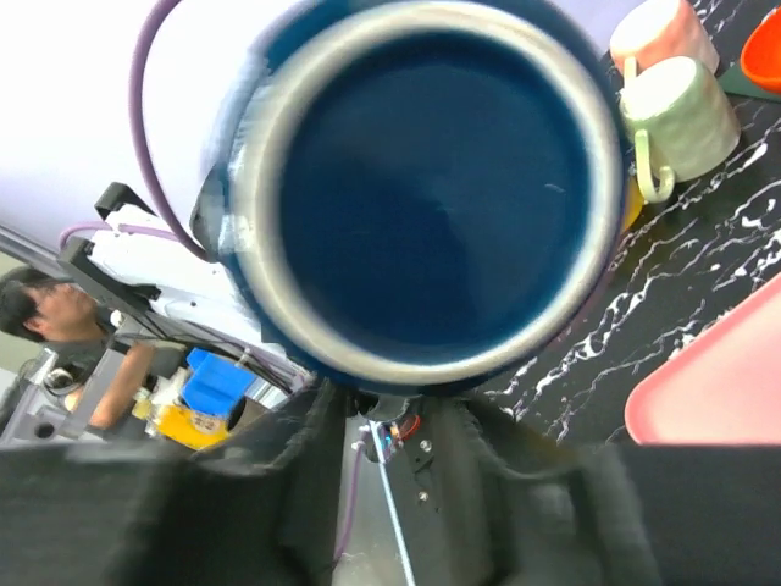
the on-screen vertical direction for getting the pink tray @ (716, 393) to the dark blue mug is up
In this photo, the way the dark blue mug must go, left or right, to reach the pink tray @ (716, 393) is right.
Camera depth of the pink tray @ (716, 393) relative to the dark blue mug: farther.
